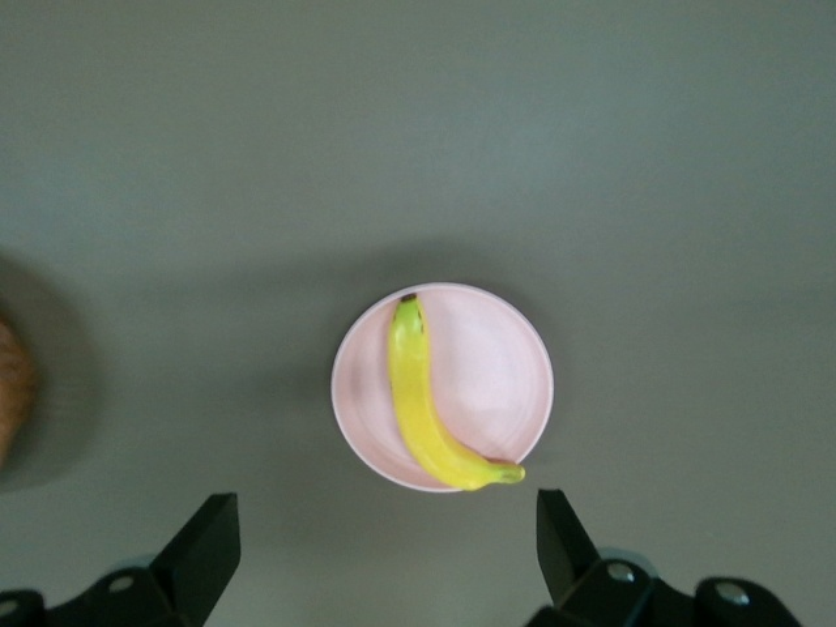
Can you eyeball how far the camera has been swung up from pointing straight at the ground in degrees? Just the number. 13
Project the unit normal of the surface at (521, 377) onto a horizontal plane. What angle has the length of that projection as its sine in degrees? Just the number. 16
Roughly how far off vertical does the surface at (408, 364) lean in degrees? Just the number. 85
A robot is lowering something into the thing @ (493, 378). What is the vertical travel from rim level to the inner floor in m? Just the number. 0.016
